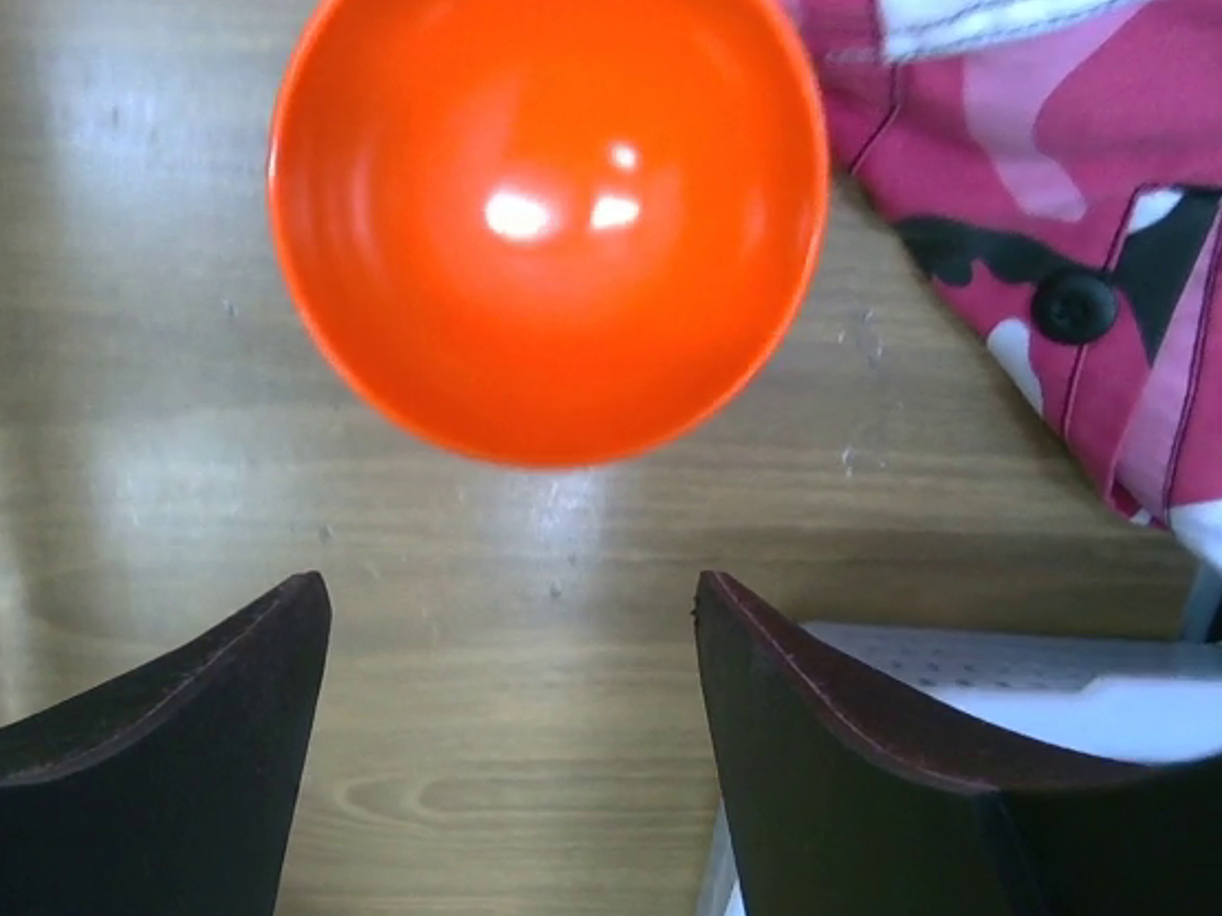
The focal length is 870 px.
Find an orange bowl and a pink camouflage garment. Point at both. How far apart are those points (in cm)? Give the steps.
Orange bowl: at (549, 168), depth ≈ 19.6 cm
Pink camouflage garment: at (1033, 102), depth ≈ 17.7 cm
Offset across the image ≈ 10.1 cm
Depth offset = 19.6 - 17.7 = 1.9 cm
Distance = sqrt(offset across the image^2 + depth offset^2) = sqrt(10.1^2 + 1.9^2) = 10.3 cm
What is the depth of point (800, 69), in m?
0.166
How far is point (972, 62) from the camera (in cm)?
17.3
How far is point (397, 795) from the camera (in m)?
0.285
